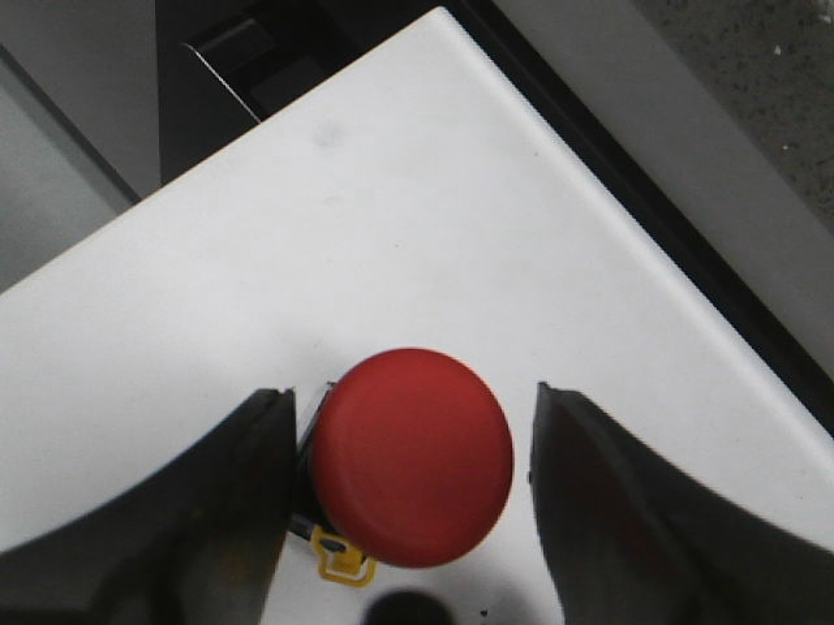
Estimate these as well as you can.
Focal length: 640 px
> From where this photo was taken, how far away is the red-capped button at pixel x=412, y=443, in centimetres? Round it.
Looks like 12 cm.
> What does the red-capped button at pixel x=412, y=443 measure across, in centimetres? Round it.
That'd be about 4 cm.
